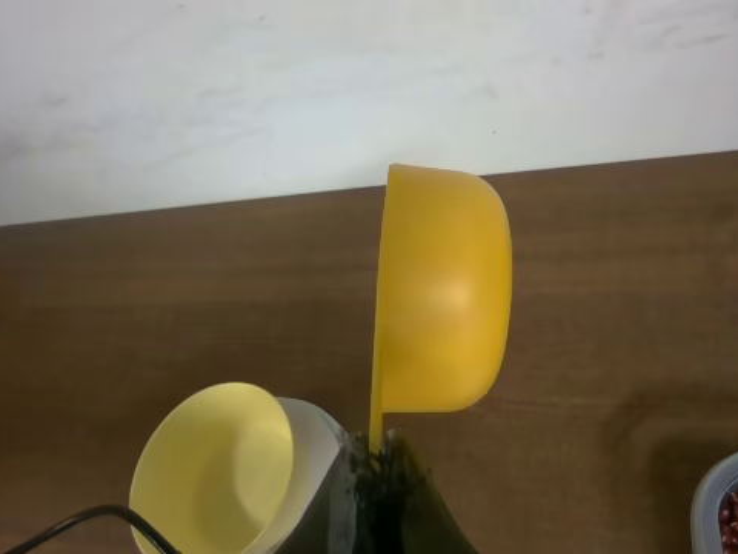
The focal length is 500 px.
Question: Between point (654, 277) and the orange-yellow scoop @ (438, 293), which is nearer the lens?
Answer: The orange-yellow scoop @ (438, 293).

Question: Give an estimate of the distance between point (654, 277) and the orange-yellow scoop @ (438, 293). Roughly is fine.
Answer: Roughly 363 millimeters.

Question: In this picture, how far from the camera is point (731, 382)? Roughly is fine.
Answer: Roughly 328 millimeters.

Question: in the picture how much farther away point (137, 357) is than point (546, 396)
Roughly is fine.
Answer: Roughly 162 millimeters.

Question: What's the range from the camera to point (236, 380)? Roughly is fine.
Answer: Roughly 468 millimeters.

Question: Depth reading at point (174, 396)? Roughly is fine.
Answer: Roughly 481 millimeters.

Question: What distance separates point (13, 436) from the camera? Roughly is fine.
Answer: Roughly 520 millimeters.

